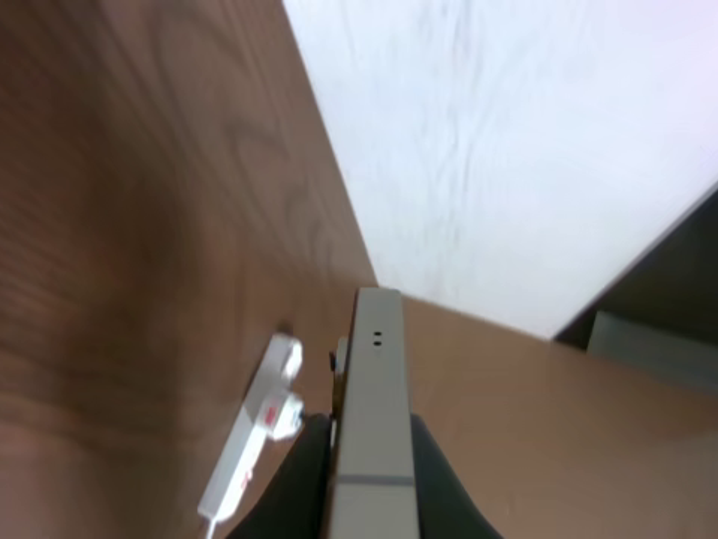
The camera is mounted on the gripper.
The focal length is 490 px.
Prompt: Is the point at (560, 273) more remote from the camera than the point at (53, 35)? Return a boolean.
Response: True

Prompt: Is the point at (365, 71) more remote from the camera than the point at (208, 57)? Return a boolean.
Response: True

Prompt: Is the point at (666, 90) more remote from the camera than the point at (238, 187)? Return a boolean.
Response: False

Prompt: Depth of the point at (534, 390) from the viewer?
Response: Roughly 896mm

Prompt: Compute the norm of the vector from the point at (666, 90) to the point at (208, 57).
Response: Roughly 301mm

